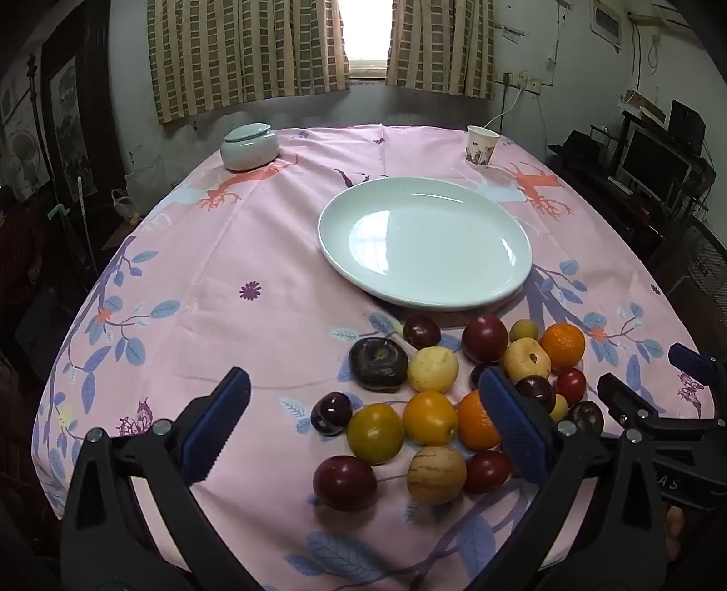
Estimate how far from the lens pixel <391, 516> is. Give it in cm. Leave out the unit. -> 13.2
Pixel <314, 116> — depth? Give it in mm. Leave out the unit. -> 1062
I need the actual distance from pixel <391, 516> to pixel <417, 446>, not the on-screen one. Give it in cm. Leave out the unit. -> 5.6
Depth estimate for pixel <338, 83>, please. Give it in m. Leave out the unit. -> 0.927
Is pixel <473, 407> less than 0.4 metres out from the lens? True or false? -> True
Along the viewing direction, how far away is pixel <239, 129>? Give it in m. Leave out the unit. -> 0.505
